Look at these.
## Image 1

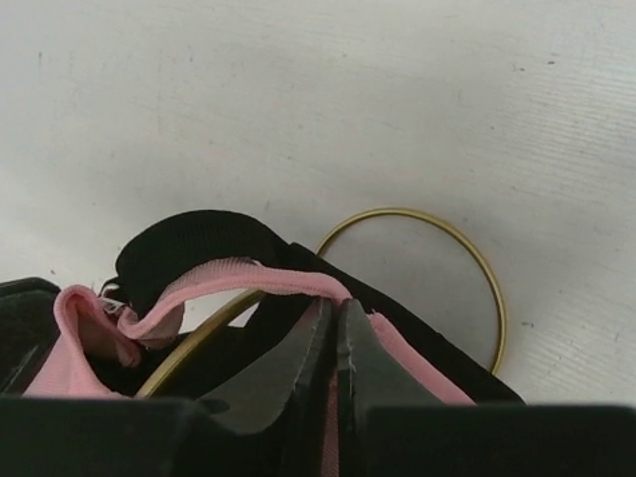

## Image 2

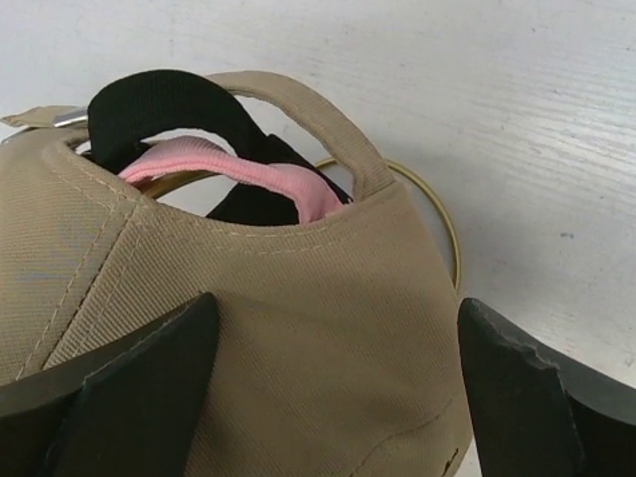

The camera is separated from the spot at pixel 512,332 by eleven centimetres.
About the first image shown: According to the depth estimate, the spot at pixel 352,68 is thirty-four centimetres from the camera.
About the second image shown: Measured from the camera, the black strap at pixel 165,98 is fourteen centimetres away.
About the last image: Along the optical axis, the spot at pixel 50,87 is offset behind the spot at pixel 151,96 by thirty-four centimetres.
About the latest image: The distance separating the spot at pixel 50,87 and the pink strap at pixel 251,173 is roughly forty-one centimetres.
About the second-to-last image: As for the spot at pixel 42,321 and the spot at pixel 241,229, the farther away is the spot at pixel 42,321.
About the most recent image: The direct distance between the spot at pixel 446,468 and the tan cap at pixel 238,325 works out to ten centimetres.
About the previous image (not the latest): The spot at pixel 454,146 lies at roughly thirty-one centimetres from the camera.
